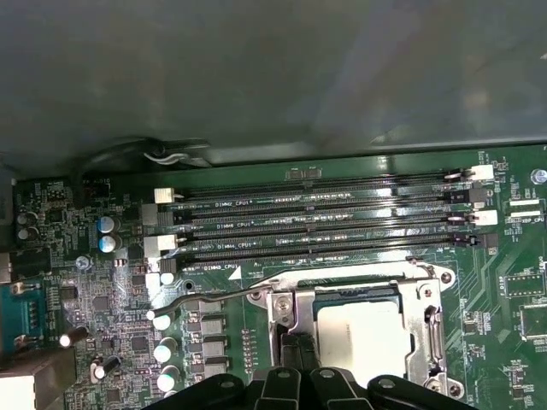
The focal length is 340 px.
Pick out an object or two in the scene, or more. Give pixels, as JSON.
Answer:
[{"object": "thin wire lever", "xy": [208, 297]}]

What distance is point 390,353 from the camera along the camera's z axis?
15.8cm

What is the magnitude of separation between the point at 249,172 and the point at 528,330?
16.0 cm

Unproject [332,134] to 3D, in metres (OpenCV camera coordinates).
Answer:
(0.023, -0.029, 0.133)

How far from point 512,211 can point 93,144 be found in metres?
0.193

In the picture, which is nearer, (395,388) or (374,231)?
(395,388)

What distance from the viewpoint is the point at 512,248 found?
168mm

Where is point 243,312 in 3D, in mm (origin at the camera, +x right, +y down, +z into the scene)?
(-15, 50, 164)

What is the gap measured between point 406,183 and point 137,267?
0.137 metres

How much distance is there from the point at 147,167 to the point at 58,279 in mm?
70

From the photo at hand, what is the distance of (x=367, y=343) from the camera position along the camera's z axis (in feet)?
0.516

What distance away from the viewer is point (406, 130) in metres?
0.132

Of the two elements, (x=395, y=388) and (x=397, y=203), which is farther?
(x=397, y=203)

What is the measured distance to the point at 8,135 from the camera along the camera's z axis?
0.104 m

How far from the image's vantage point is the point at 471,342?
0.547 feet

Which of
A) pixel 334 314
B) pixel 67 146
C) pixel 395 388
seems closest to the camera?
pixel 395 388

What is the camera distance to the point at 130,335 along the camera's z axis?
0.535ft

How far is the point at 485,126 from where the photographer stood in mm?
134
